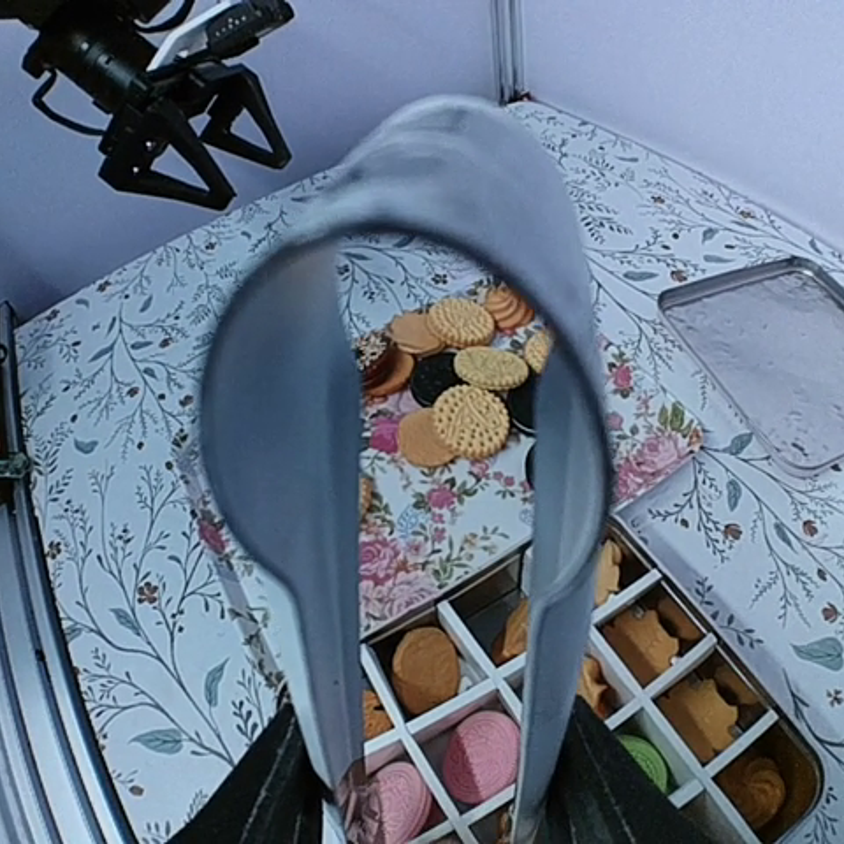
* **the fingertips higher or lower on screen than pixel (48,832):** Higher
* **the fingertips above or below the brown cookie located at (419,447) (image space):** Below
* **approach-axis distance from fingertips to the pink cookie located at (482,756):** 7.5 cm
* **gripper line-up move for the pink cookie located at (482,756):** Right by 2.3 cm, down by 13.0 cm
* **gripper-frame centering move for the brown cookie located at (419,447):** Left by 0.3 cm, down by 8.4 cm
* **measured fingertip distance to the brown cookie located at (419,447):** 27.3 cm
